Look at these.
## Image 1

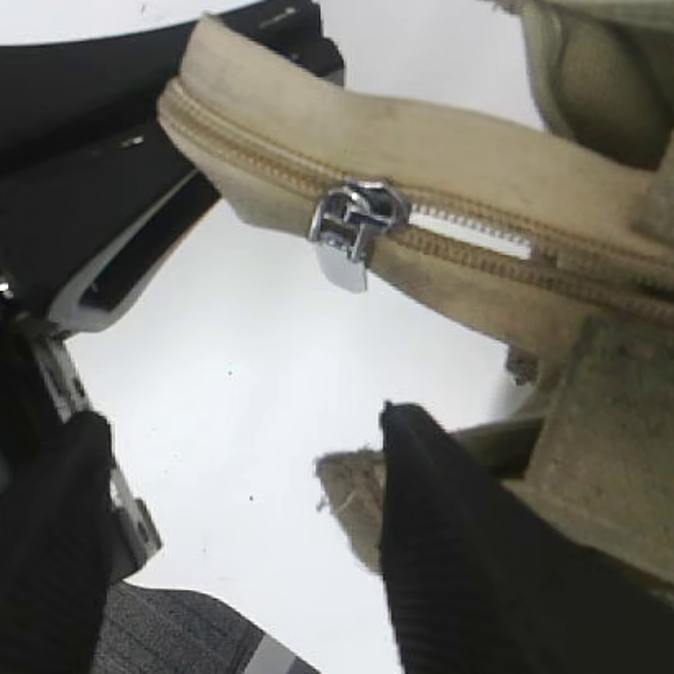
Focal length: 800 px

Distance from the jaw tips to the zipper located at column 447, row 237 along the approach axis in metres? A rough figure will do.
0.02
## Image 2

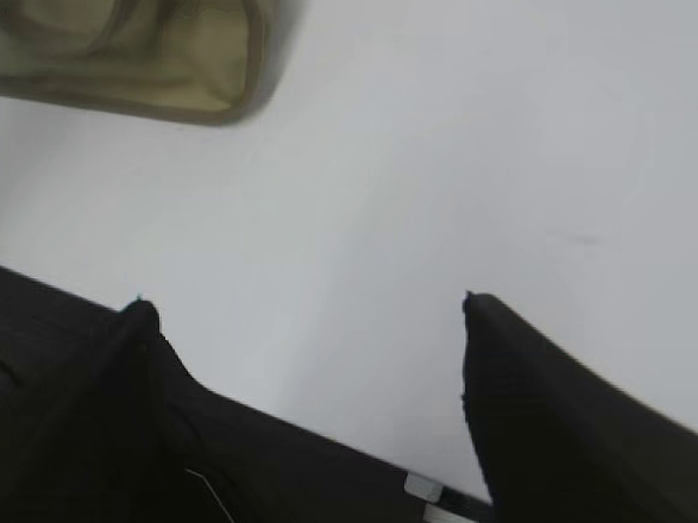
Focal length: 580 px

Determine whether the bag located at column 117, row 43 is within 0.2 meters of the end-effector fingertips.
nope
